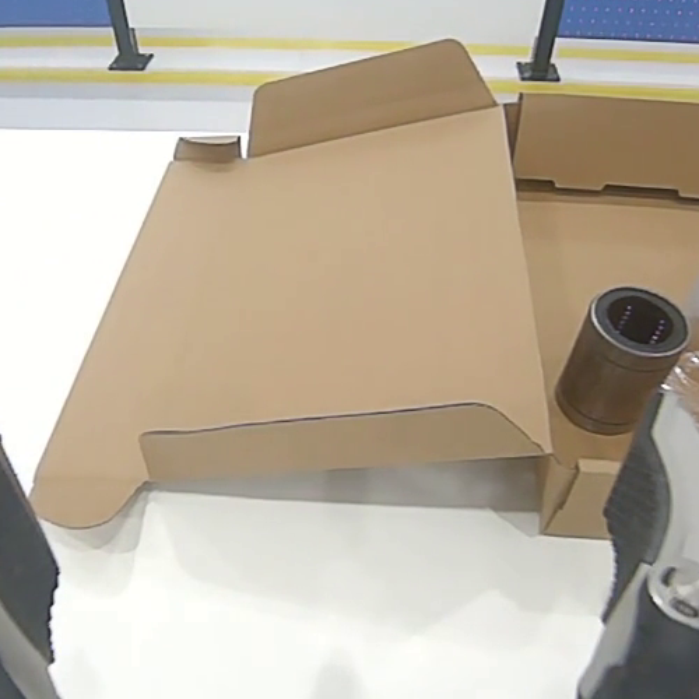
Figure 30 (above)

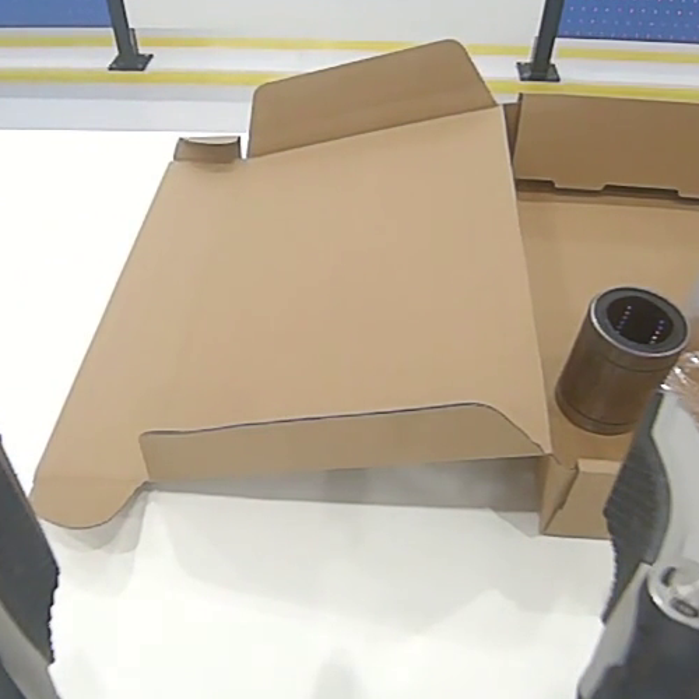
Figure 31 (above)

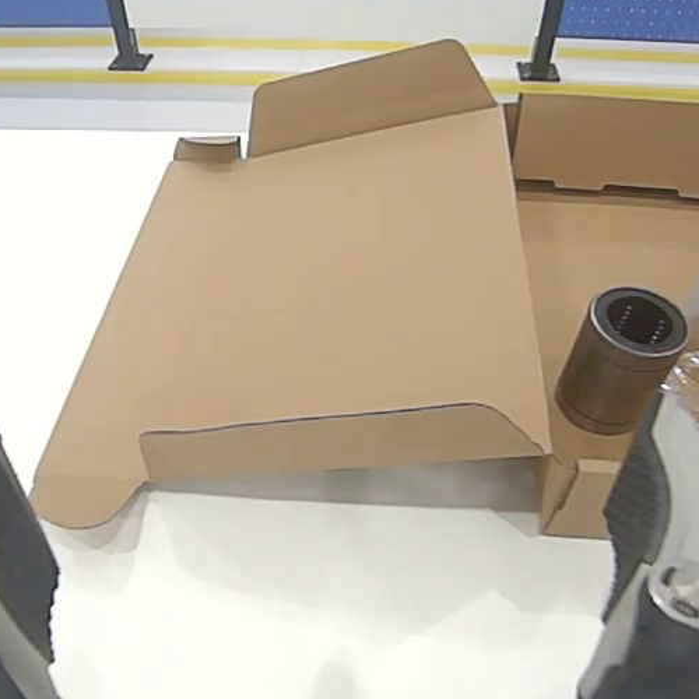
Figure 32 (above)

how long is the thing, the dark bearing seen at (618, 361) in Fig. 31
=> Best guess, 8.4 cm.
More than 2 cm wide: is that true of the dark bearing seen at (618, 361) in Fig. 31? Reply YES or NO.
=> YES
